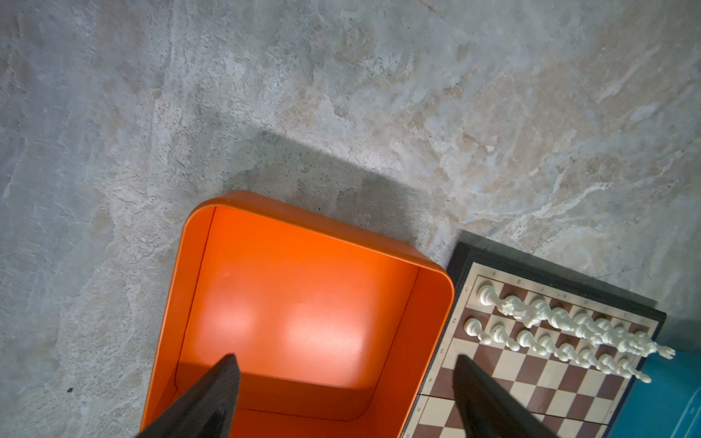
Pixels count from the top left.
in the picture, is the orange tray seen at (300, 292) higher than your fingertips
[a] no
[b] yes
b
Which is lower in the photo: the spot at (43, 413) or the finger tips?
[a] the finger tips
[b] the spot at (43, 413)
b
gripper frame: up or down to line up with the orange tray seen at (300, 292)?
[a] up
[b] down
b
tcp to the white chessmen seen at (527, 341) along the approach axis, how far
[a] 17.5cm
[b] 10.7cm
b
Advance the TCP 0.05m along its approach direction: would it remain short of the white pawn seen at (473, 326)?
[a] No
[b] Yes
b
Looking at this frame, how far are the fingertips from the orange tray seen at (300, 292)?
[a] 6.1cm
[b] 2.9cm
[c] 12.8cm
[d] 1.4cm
c
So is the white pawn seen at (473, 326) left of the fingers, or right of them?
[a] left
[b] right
b
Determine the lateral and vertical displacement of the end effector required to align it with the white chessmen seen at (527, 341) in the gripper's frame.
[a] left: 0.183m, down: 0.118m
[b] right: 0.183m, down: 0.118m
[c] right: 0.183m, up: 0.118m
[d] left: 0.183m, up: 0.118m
b
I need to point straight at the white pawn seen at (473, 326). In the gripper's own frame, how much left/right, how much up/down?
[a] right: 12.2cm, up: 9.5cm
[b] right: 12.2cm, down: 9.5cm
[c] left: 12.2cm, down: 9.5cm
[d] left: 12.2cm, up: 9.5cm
b
